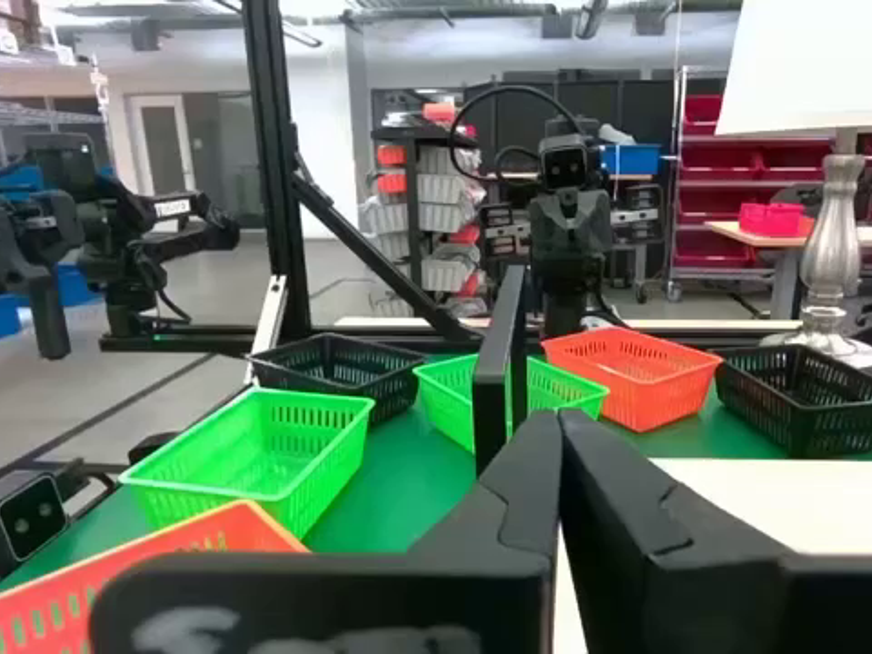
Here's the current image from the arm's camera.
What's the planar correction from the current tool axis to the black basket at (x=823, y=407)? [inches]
It's 9.7 in right and 6.4 in down in the gripper's frame.
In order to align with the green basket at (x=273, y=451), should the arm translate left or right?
Left!
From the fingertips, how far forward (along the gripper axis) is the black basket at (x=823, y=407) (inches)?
12.5 in in the pointing direction.
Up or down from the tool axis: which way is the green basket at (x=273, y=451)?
For pointing at the green basket at (x=273, y=451), the required vertical shift in gripper coordinates is down.
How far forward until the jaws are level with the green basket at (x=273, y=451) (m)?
Close to 0.333 m.
